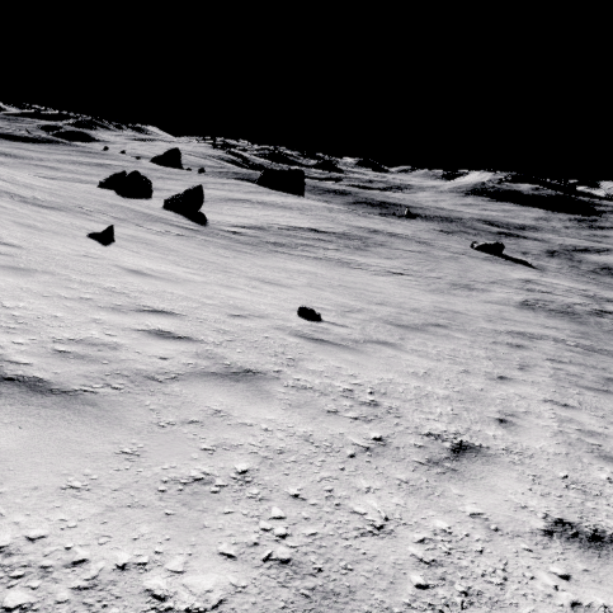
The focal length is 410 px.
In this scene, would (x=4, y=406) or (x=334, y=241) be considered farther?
(x=334, y=241)

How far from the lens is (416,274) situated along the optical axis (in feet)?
71.5

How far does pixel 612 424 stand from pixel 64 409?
691 centimetres

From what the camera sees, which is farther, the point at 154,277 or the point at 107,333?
the point at 154,277

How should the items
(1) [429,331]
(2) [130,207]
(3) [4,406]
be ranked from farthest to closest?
(2) [130,207], (1) [429,331], (3) [4,406]

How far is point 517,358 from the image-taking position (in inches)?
359

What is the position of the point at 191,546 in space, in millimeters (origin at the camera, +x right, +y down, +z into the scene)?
(-490, 1024, 1692)

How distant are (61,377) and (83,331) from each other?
3.87ft

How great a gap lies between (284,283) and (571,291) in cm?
2289

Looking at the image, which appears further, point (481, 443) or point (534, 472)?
point (481, 443)

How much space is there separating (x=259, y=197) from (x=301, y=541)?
210ft

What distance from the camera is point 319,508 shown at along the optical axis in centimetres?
220

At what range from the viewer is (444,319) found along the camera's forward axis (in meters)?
12.4

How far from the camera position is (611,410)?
263 inches

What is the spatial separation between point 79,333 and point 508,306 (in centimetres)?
1760

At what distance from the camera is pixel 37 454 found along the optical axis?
2025 mm

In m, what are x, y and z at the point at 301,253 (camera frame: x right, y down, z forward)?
(-0.24, -2.81, 21.98)

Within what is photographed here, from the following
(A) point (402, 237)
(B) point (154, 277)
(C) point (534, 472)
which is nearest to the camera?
(C) point (534, 472)

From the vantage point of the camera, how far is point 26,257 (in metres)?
6.89

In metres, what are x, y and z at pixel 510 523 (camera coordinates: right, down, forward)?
(1.33, 1.41, 2.52)

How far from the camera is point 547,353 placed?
10525mm

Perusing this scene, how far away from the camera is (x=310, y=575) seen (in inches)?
66.8

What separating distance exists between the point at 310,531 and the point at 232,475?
0.56m
